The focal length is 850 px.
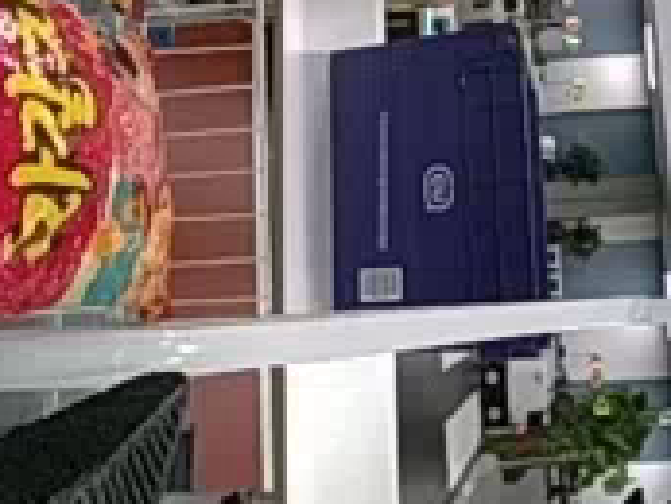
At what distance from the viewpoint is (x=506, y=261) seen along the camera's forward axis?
50.34 inches

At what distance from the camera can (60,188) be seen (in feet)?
1.242

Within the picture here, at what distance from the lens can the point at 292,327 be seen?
0.295 m

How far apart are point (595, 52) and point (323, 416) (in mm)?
5826

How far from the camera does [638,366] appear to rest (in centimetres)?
701.9

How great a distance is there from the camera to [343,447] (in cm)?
137.0

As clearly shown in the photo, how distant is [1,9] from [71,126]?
0.053 meters

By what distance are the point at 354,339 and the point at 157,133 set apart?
204mm

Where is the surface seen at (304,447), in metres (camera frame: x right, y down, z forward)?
(-0.035, 0.269, 1.231)

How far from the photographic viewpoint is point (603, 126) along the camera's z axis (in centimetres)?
647.5

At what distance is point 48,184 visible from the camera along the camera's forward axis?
372 millimetres

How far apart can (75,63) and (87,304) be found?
0.118 metres

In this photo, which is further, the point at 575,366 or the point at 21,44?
the point at 575,366

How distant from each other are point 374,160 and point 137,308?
3.018 feet

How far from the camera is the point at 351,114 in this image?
4.593 feet

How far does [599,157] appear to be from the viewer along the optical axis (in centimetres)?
648.3

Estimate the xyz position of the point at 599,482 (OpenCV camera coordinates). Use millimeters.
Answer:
(2154, 1896, 6784)

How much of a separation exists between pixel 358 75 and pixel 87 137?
3.424ft

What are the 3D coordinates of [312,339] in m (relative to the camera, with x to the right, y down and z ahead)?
(-0.006, 0.029, 0.298)
